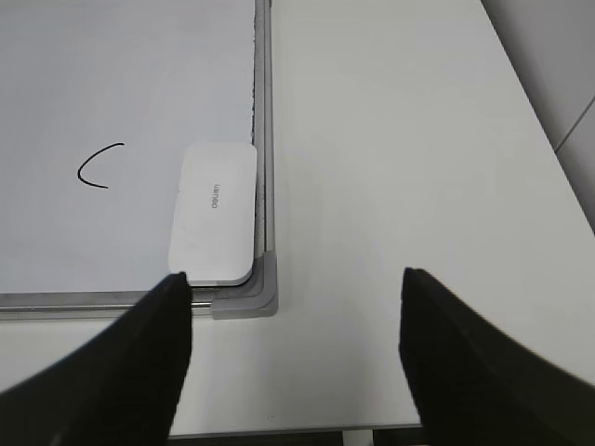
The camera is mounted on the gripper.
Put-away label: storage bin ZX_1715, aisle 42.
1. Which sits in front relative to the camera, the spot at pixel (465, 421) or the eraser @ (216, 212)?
spot at pixel (465, 421)
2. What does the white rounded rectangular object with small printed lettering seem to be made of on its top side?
Smooth plastic
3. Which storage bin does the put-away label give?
The label gives storage bin ZX_1715.
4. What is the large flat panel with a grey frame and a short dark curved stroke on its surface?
A whiteboard
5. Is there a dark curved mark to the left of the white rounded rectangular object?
Yes, there is a dark curved mark to its left.
